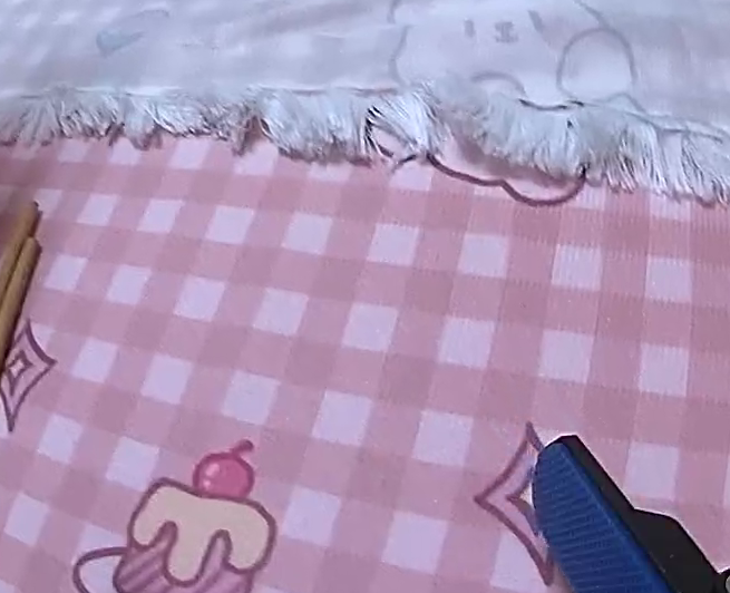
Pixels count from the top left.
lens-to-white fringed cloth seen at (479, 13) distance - 21.4 centimeters
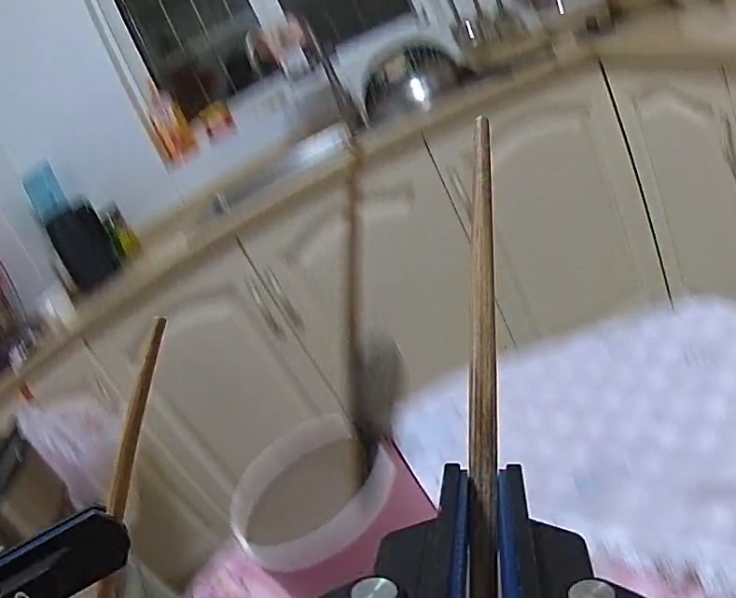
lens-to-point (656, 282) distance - 134.4 centimeters
